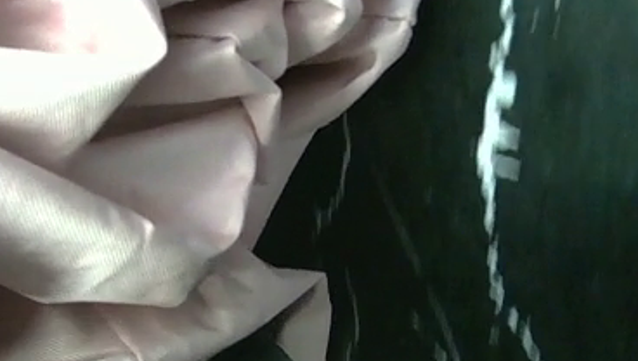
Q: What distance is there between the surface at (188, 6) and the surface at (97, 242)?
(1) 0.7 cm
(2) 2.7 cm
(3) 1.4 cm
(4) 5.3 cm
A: (2)
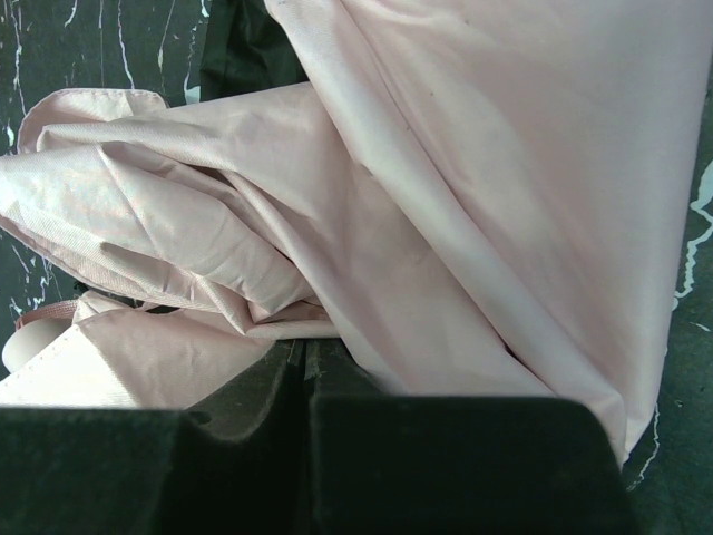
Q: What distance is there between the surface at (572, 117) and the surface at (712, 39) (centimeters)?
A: 2.8 cm
